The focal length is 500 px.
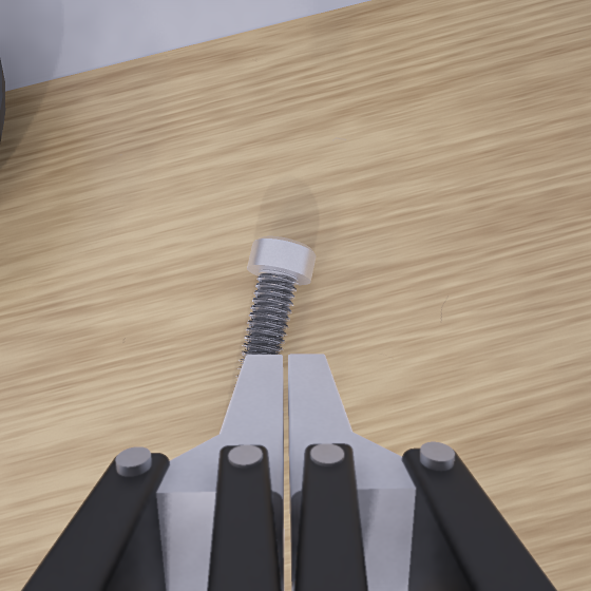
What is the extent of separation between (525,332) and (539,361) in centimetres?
1.5

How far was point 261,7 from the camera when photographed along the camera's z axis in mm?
287

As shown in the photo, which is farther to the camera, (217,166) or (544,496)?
(217,166)

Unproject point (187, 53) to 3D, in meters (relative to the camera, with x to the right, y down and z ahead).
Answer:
(-0.061, -0.138, 0.281)

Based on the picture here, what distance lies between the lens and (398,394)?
0.236 metres

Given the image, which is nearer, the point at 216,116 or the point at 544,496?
the point at 544,496

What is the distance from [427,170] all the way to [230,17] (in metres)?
0.146

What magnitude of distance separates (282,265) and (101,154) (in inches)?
5.06

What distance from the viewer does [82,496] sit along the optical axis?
9.17 inches

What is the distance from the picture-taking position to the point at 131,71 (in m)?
0.281

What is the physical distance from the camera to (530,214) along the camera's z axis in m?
0.251

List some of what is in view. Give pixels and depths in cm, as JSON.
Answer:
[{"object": "bolt", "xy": [274, 290], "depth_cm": 22.5}]

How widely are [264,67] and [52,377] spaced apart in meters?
0.200

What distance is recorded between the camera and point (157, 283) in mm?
253

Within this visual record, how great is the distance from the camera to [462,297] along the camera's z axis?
0.801 feet

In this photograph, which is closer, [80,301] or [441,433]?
[441,433]

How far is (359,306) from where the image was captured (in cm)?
24.6

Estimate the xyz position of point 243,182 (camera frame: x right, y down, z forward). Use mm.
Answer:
(-28, -60, 263)
